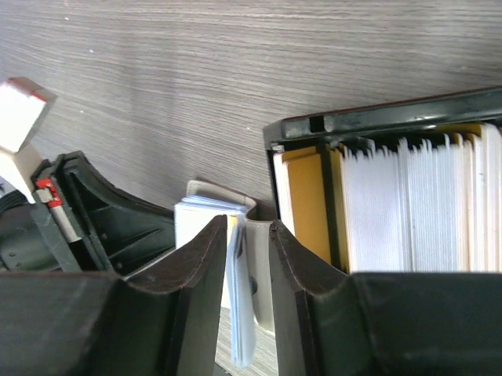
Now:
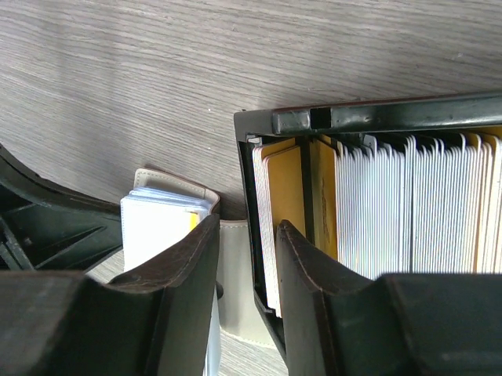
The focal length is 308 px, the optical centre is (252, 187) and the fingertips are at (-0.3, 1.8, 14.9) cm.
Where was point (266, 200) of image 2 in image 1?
[287, 200]
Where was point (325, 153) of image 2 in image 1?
[337, 157]
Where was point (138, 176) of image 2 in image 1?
[190, 187]
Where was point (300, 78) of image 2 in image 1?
[323, 97]
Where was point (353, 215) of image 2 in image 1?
[358, 211]
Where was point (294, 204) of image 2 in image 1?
[316, 204]
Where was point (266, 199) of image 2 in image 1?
[287, 199]
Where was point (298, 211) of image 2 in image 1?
[320, 211]
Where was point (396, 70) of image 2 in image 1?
[406, 85]
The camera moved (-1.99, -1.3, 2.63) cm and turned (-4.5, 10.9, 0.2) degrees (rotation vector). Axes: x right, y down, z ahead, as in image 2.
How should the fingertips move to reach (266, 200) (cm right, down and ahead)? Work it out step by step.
Same point in image 1: (287, 200)
Lens distortion: small
Without the rotation = (287, 200) rotated by (4.5, -10.9, -0.2) degrees = (228, 176)
Shift in x = 228 - 266 = -38 px
Pixels from centre = 228 - 252 = -24 px
Depth = (focal length * move right - pixels from centre * move ahead) / shift = (308 * (-1.99) - (-24) * 2.63) / (-38) = (-612.92 - (-63.12)) / (-38) = -549.8 / (-38) = 14.5 cm
Right of the camera = (x - centre x) * depth / focal length = (266 - 252) * 14.5 / 308 = 0.7 cm
Down from the camera = (y - centre y) * depth / focal length = (200 - 187) * 14.5 / 308 = 0.6 cm
From the fingertips = (right, down, depth) - fingertips = (0.7, 0.6, 14.5) - (-0.3, 1.8, 14.9) = (1.0, -1.2, -0.4) cm
Between the fingers? maybe
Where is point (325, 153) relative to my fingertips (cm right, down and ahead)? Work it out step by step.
Same point in image 1: (337, 157)
Lens distortion: small
Without the rotation = (337, 157) rotated by (4.5, -10.9, -0.2) degrees = (277, 133)
Shift in x = 277 - 325 = -48 px
Pixels from centre = 277 - 252 = 25 px
Depth = (focal length * move right - pixels from centre * move ahead) / shift = (308 * (-1.99) - 25 * 2.63) / (-48) = (-612.92 - 65.75) / (-48) = -678.67 / (-48) = 14.1 cm
Right of the camera = (x - centre x) * depth / focal length = (325 - 252) * 14.1 / 308 = 3.3 cm
Down from the camera = (y - centre y) * depth / focal length = (153 - 187) * 14.1 / 308 = -1.6 cm
From the fingertips = (right, down, depth) - fingertips = (3.3, -1.6, 14.1) - (-0.3, 1.8, 14.9) = (3.6, -3.4, -0.8) cm
Between the fingers? no
